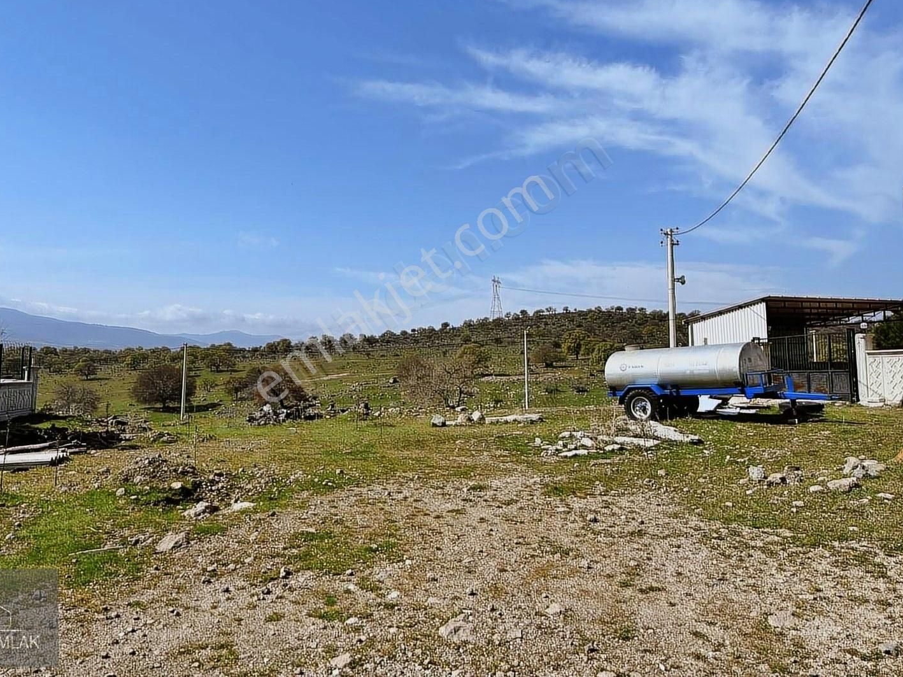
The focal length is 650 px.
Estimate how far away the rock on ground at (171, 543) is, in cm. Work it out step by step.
Opposite edges: (155, 547), (187, 536)
Real span ≈ 37.3 cm
Apparent span = √((187 − 155)² + (547 − 536)²) = 34 px
Distance = focal length × real span ÷ apparent span = 650 × 37.3 ÷ 34 = 713.1 cm
